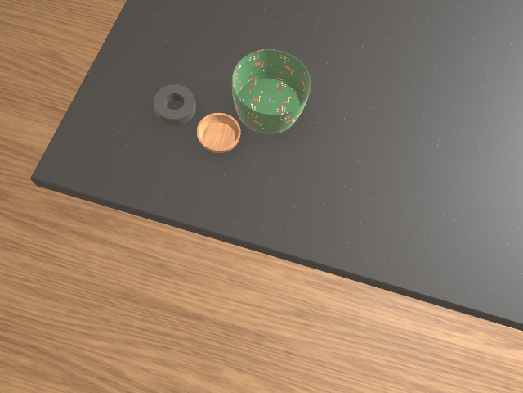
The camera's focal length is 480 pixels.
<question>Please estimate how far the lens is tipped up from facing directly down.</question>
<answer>24°</answer>
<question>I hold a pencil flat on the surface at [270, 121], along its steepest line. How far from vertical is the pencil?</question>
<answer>4°</answer>
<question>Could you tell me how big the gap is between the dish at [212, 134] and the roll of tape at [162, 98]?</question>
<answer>2.3 cm</answer>
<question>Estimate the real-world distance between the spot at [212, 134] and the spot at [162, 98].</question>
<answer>10.1 cm</answer>
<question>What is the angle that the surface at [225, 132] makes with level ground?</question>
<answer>0°</answer>
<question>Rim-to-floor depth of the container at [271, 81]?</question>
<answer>6.5 cm</answer>
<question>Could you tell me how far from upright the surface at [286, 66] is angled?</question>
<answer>5°</answer>
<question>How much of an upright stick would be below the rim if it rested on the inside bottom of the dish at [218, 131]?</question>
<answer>1.7 cm</answer>
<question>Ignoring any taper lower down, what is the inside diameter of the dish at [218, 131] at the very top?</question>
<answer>6.3 cm</answer>
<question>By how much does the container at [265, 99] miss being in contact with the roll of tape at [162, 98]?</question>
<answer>6.3 cm</answer>
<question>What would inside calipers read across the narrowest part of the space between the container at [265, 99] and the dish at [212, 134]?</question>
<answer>1.0 cm</answer>
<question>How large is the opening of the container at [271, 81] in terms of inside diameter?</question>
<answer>12.2 cm</answer>
